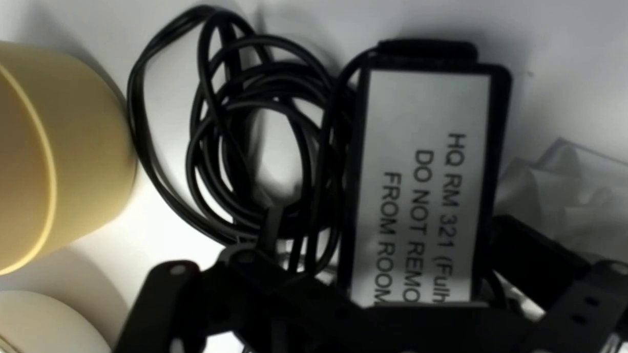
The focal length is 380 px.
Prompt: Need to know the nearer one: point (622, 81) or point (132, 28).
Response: point (622, 81)

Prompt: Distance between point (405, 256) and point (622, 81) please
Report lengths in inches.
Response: 3.9 in

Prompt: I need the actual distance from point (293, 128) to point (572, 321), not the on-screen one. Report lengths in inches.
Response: 4.4 in

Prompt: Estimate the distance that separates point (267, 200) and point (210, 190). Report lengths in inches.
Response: 1.0 in

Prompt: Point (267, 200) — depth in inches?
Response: 6.8 in

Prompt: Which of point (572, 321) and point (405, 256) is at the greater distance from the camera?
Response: point (405, 256)

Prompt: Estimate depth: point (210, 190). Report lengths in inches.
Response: 6.3 in

